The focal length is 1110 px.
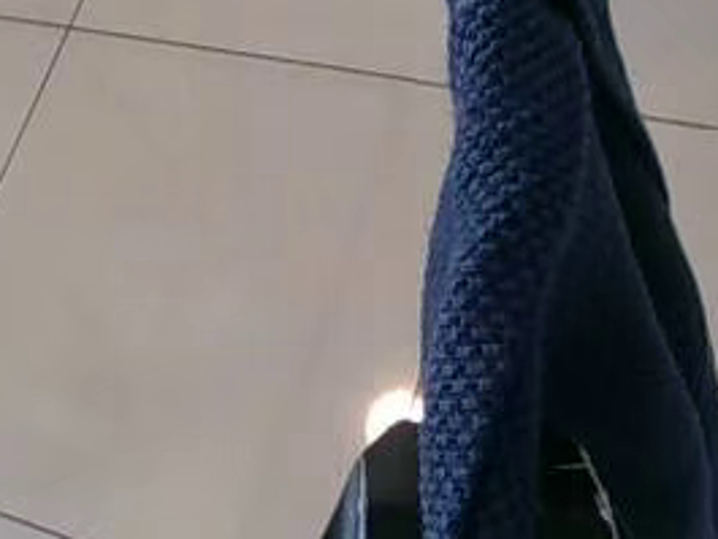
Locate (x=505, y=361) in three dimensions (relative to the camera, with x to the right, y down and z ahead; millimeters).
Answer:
(10, 6, 75)

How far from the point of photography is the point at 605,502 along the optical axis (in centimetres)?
7.9

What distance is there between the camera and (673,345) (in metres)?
0.126

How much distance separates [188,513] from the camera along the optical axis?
1036 mm

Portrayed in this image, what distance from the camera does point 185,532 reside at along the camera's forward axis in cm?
102.9

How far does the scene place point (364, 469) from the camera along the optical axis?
80 millimetres

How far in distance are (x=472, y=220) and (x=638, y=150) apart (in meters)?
0.041

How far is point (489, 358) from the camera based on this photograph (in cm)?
7.5

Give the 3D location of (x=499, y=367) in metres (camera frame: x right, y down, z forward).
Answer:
(0.010, 0.007, 0.075)

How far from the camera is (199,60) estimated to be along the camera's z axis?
124.1 centimetres

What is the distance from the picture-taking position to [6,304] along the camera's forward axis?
117.8 centimetres

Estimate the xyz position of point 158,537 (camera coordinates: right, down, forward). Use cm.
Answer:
(-18.8, 25.3, 103.3)

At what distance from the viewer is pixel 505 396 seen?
0.246 feet
